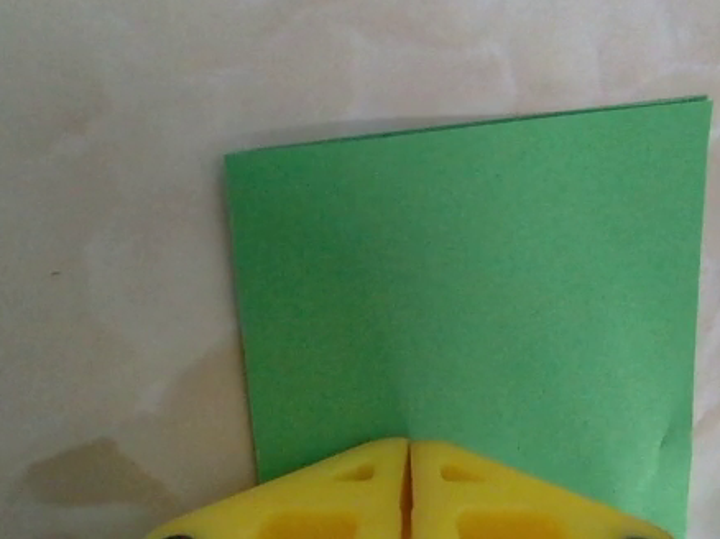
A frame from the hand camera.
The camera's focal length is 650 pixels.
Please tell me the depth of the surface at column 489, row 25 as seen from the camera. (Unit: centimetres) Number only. 8.7
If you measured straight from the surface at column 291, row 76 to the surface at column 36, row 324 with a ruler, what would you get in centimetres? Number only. 3.8
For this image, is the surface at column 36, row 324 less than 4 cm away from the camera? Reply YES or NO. NO.
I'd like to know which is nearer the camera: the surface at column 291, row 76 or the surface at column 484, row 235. surface at column 291, row 76
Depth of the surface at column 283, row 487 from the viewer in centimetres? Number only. 7.7
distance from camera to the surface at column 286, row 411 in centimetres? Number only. 8.3
